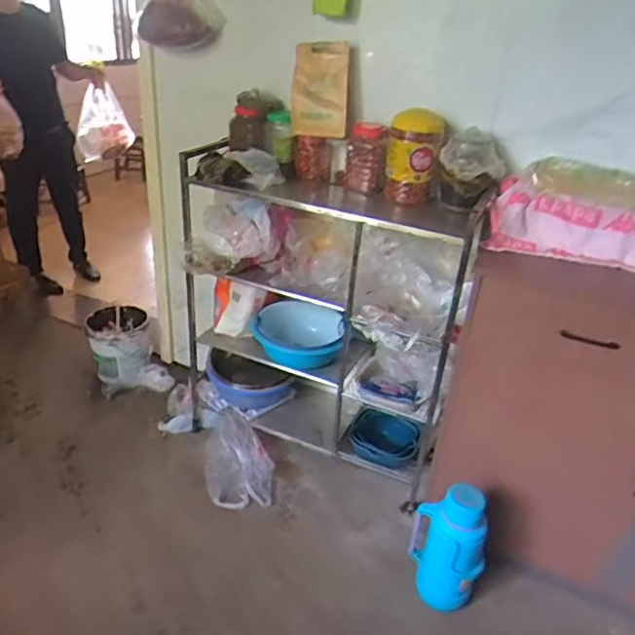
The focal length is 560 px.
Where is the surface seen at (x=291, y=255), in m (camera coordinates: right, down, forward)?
(-0.082, -0.195, 1.753)

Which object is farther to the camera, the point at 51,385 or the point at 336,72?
the point at 51,385

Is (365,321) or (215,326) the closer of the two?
(365,321)

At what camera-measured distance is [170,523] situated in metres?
1.770

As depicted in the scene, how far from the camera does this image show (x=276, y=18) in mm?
1586

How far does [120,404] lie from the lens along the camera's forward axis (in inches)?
86.02

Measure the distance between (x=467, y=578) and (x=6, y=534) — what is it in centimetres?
131.9

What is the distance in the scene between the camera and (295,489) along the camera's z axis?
188.4cm

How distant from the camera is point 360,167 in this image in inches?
65.76

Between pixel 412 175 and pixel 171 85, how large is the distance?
896 millimetres

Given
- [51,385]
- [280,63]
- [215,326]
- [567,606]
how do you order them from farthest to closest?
1. [51,385]
2. [215,326]
3. [280,63]
4. [567,606]

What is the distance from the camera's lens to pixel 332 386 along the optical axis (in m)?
1.787

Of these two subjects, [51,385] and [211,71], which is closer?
[211,71]

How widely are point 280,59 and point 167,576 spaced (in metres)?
1.528

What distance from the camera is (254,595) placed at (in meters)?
1.495

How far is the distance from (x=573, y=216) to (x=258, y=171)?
2.816ft

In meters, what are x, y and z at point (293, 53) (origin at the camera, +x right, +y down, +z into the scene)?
(-0.069, -0.763, 1.601)

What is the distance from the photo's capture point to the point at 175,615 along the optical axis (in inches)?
58.81

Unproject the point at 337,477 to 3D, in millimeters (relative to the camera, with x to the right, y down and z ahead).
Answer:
(71, 569, 1972)

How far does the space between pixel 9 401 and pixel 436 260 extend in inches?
67.87

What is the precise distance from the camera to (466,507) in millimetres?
1409

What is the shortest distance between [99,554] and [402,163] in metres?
1.427

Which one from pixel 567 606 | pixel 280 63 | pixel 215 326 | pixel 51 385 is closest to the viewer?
pixel 567 606
